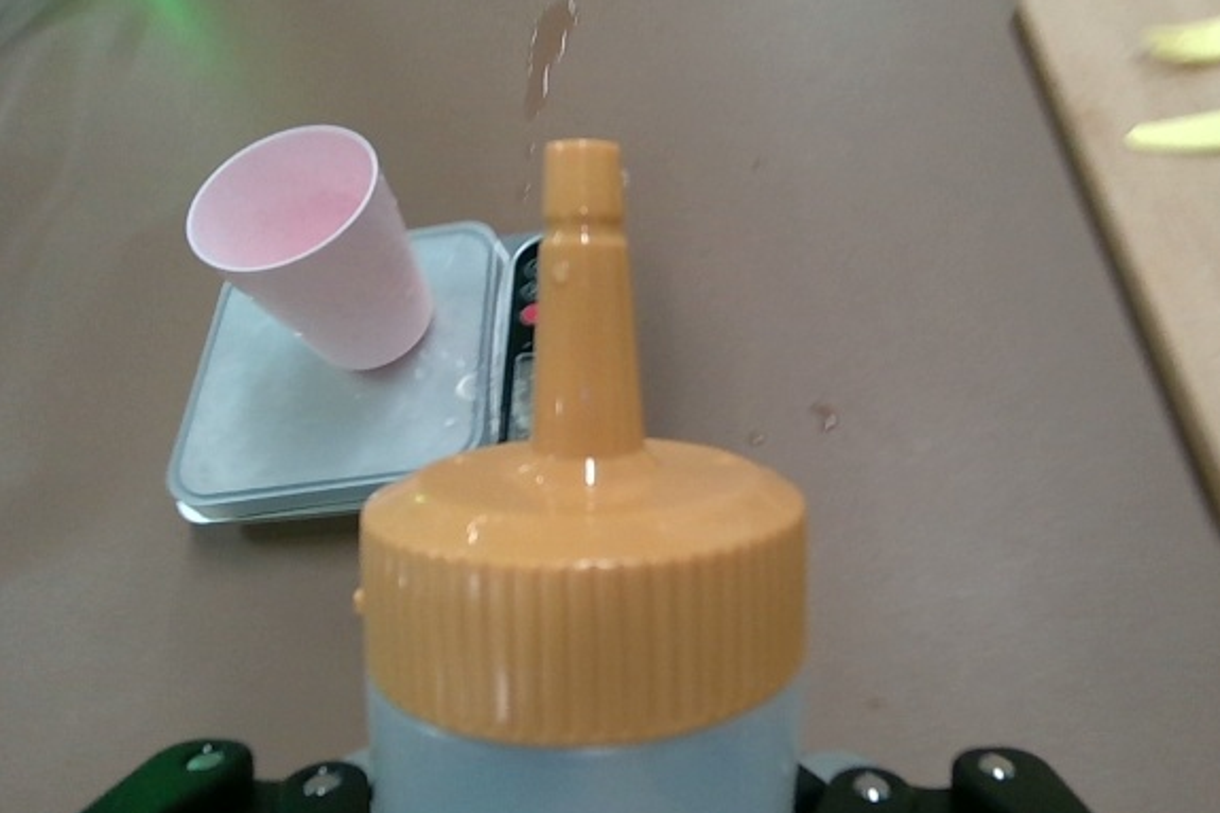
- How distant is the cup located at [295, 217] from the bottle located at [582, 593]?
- 12.8 inches
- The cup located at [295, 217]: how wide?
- 2.7 inches
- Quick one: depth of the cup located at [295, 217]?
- 13.7 inches
